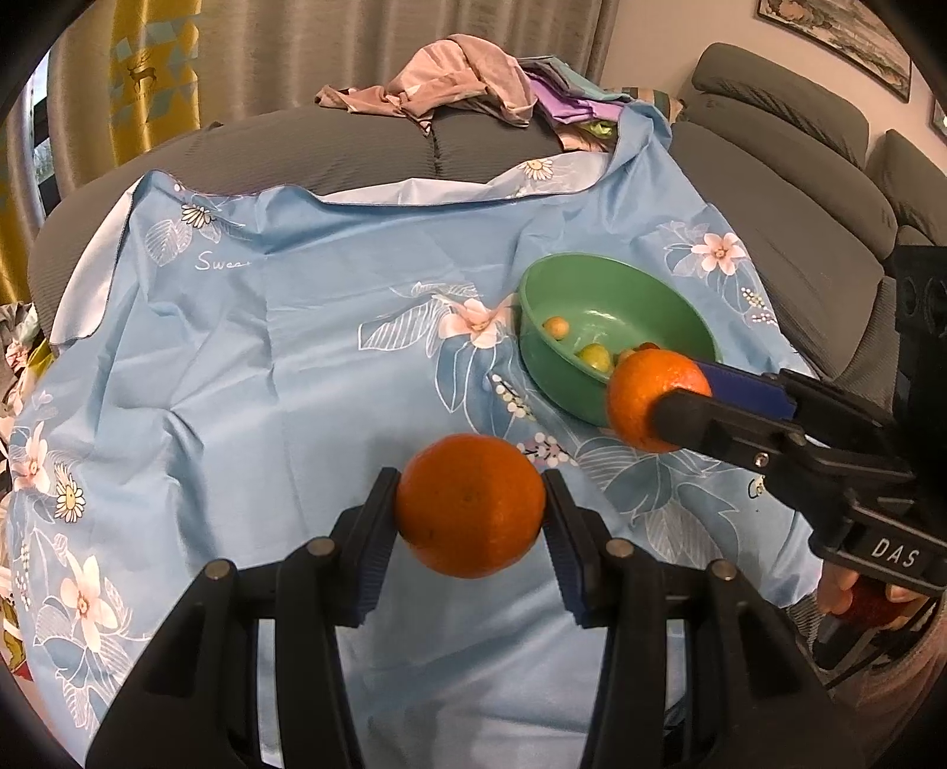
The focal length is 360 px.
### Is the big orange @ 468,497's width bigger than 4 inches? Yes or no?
no

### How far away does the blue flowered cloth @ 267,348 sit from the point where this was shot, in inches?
That's 11.9 inches.

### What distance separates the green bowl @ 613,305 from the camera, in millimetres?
The camera is 403 millimetres from the green bowl @ 613,305.

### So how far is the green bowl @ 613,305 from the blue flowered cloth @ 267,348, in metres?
I'd say 0.380 metres.

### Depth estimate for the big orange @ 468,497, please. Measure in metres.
Depth: 0.091 metres.

